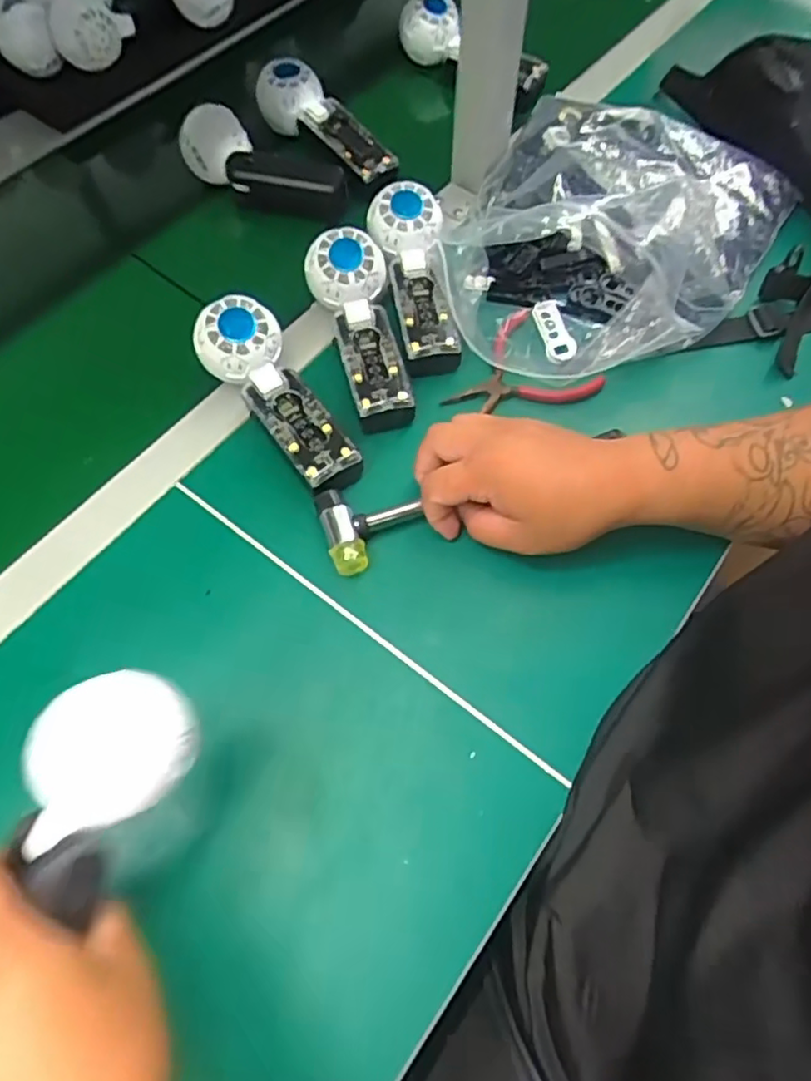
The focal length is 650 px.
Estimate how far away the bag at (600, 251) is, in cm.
52.8
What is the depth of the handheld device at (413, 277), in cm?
53.1
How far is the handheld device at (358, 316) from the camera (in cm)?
50.9
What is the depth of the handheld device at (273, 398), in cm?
47.5
